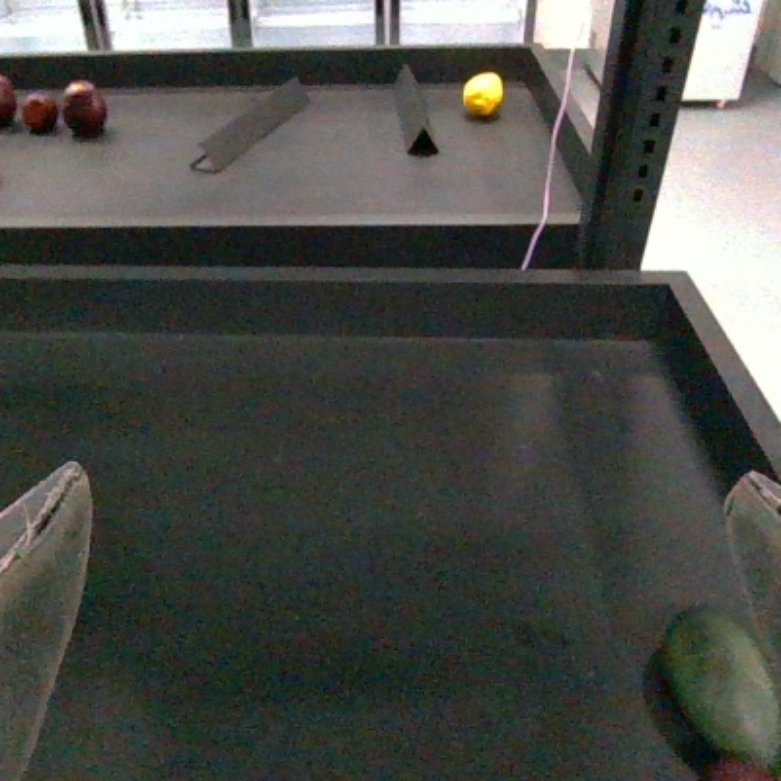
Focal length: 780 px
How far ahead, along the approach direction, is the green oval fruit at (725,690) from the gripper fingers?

The green oval fruit at (725,690): 20 cm.

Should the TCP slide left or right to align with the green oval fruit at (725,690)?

right

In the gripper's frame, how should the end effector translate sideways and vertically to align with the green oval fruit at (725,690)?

Go 21 cm to the right and 33 cm down.

